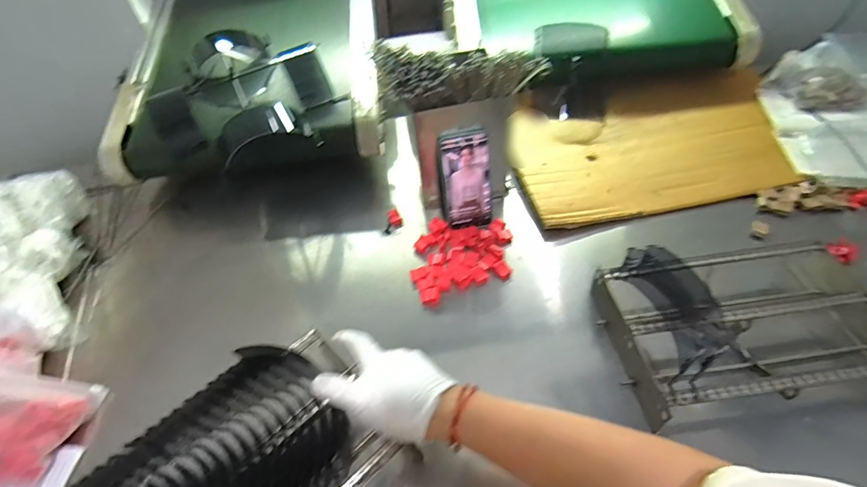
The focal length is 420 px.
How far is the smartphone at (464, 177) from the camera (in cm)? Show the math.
Opposite edges: (461, 128), (466, 225)
True size parallel to the image plane ≈ 15.4 cm
Size in the image = √((466 - 461)² + (225 - 128)²) = 97 px
Depth = focal length · true size / size in the image = 420 · 15.4 / 97 = 66.7 cm
